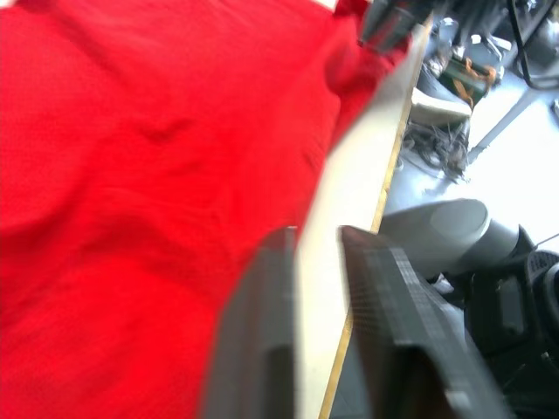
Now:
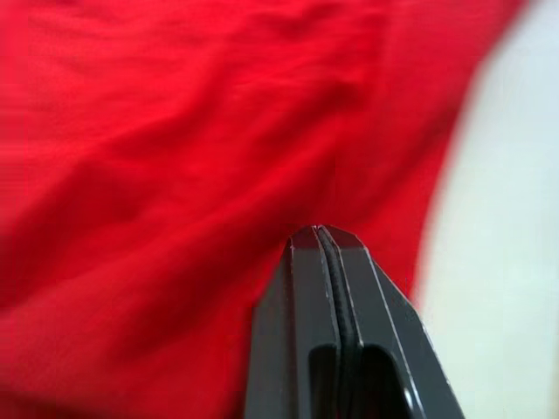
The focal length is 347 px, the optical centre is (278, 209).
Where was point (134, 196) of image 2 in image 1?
out of view
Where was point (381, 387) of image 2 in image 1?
on the gripper
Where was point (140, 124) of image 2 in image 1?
out of view
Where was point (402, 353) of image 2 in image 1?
on the gripper
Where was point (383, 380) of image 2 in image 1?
on the gripper
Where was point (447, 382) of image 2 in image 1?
on the gripper
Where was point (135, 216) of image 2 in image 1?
out of view
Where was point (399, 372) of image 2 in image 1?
on the gripper
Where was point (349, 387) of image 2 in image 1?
on the gripper
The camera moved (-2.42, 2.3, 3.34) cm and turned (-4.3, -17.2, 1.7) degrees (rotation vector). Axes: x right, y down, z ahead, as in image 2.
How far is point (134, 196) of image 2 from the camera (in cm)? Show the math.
In image 1: out of view, so can't triangulate
Depth by eye ≈ 10.3 cm
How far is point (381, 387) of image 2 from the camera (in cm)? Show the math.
In image 1: it moves with the camera, so can't triangulate
Depth by eye ≈ 5.6 cm
